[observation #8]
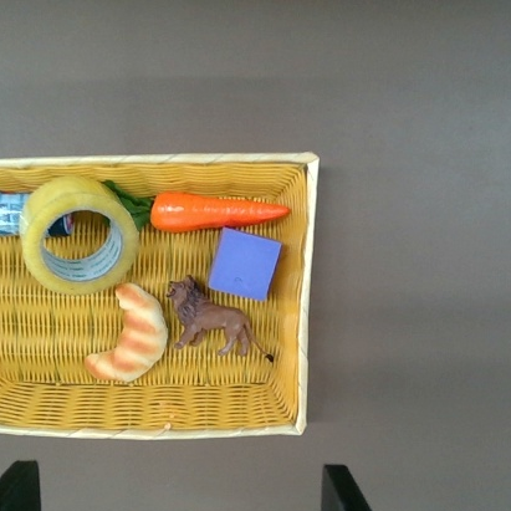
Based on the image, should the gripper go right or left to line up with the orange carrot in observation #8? Left
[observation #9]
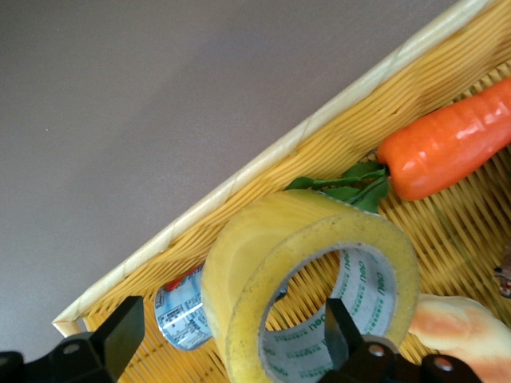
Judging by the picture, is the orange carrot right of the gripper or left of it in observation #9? Right
